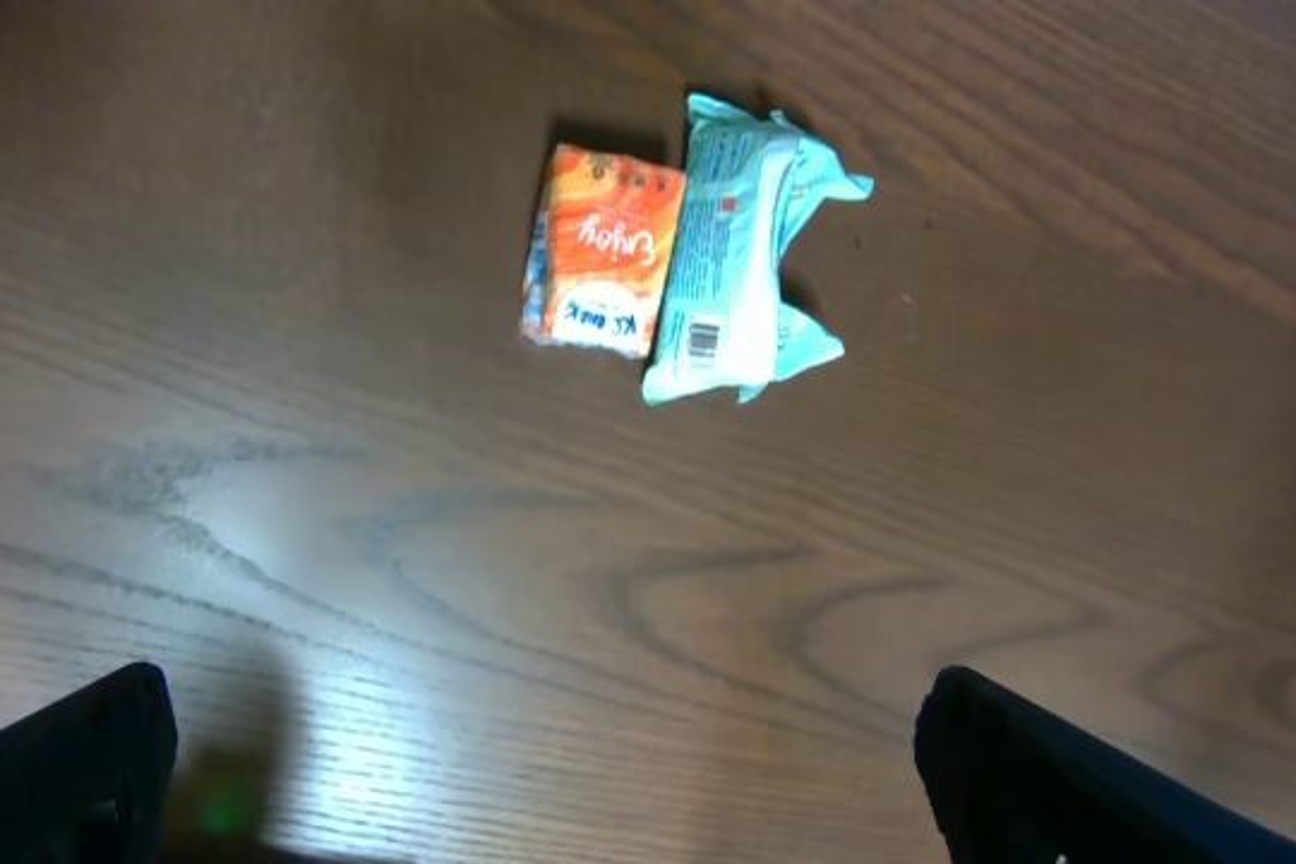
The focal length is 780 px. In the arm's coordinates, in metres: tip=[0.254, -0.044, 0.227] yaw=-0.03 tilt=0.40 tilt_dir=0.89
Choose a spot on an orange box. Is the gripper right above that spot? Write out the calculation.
Orange box: pixel (603, 226)
Going straight down, the gripper lands at: (398, 432)
Error right in the picture ≈ 0.076 m
Error up in the picture ≈ 0.082 m
Picture right, in the arm's axes = (cos(yaw), sin(yaw)) = (cos(-0.03), sin(-0.03)) = (1.000, -0.030)
Picture up, in the arm's axes = (-sin(yaw), cos(yaw)) = (0.030, 1.000)
Move = error right * picture right + error up * picture up = 0.076 * (1.000, -0.030) + 0.082 * (0.030, 1.000) = (0.078, 0.080) m
Goal = tip + move = (0.254, -0.044) + (0.078, 0.080) = (0.332, 0.036) m
Length of the move = sqrt(0.078^2 + 0.080^2) = 0.112 m
Lined up (within 0.02 m)? 0.112 >= 0.02, so no
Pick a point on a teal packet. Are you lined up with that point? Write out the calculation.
Teal packet: pixel (738, 339)
Going straight down, the gripper lands at: (398, 432)
Error right in the picture ≈ 0.133 m
Error up in the picture ≈ 0.040 m
Picture right, in the arm's axes = (cos(yaw), sin(yaw)) = (cos(-0.03), sin(-0.03)) = (1.000, -0.030)
Picture up, in the arm's axes = (-sin(yaw), cos(yaw)) = (0.030, 1.000)
Move = error right * picture right + error up * picture up = 0.133 * (1.000, -0.030) + 0.040 * (0.030, 1.000) = (0.134, 0.036) m
Goal = tip + move = (0.254, -0.044) + (0.134, 0.036) = (0.388, -0.008) m
Length of the move = sqrt(0.134^2 + 0.036^2) = 0.139 m
Lined up (within 0.02 m)? 0.139 >= 0.02, so no
